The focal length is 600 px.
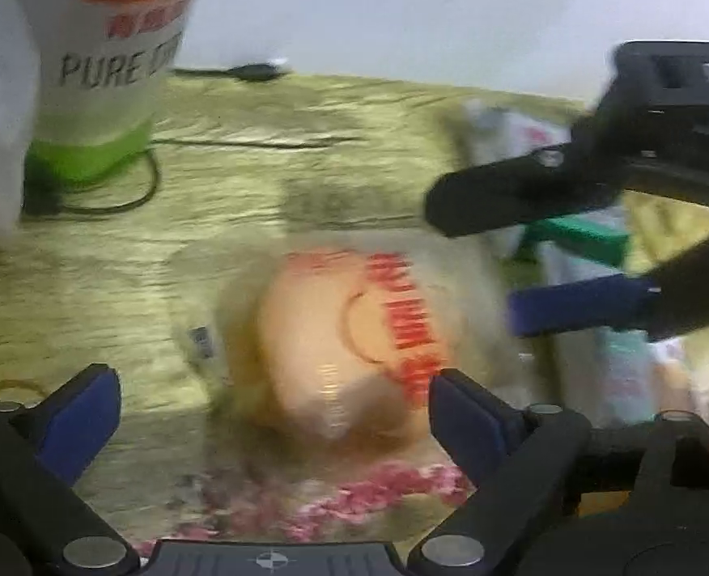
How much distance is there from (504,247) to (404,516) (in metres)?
0.13

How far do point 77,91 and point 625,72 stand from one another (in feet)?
0.49

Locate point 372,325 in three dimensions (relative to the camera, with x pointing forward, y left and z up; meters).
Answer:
(0.180, -0.005, -0.011)

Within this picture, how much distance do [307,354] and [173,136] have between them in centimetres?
12.7

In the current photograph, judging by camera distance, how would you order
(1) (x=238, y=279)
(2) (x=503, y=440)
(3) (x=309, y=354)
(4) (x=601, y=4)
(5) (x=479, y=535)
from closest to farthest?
(5) (x=479, y=535) → (2) (x=503, y=440) → (3) (x=309, y=354) → (1) (x=238, y=279) → (4) (x=601, y=4)

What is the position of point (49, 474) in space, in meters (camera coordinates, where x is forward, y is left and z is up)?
(0.074, 0.041, -0.027)

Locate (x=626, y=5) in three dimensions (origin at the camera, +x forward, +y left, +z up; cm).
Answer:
(31.4, -17.1, 16.5)

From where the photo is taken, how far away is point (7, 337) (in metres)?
0.18

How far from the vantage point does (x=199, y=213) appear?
0.23 m

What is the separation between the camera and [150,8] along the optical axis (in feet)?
0.48

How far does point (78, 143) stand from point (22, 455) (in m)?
0.14

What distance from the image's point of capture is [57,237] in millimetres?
203

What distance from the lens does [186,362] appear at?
0.679 feet

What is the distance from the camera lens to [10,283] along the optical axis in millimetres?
188

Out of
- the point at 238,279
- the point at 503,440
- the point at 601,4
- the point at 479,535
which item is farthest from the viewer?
the point at 601,4

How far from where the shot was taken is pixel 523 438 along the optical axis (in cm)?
10.3

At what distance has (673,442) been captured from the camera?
86 mm

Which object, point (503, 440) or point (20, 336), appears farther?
point (20, 336)

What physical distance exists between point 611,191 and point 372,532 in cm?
14.5

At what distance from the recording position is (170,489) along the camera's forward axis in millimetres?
186

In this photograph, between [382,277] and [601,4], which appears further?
[601,4]

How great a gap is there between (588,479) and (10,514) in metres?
0.08

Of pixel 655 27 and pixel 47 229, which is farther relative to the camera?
pixel 655 27
